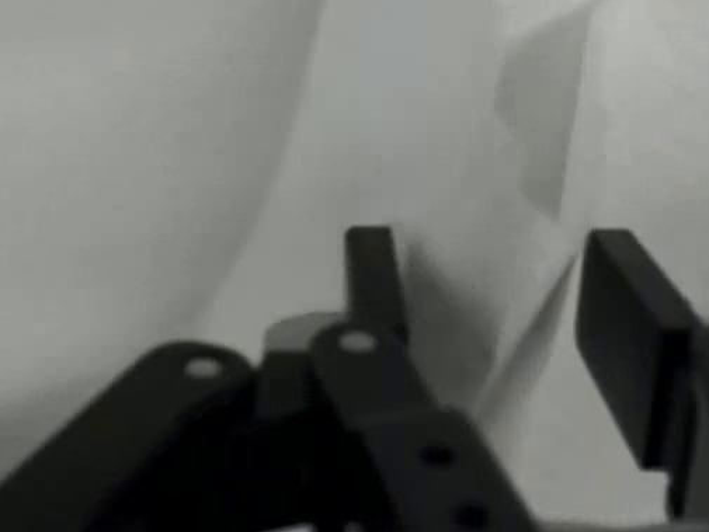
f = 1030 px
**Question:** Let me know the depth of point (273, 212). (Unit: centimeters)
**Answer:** 21.3 cm from the camera.

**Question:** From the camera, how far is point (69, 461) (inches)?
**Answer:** About 4.0 in from the camera.

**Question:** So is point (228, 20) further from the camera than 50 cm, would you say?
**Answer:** No

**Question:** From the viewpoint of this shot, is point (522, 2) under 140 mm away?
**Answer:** No

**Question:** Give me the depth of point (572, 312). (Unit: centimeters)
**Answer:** Point (572, 312) sits about 24.2 cm away.

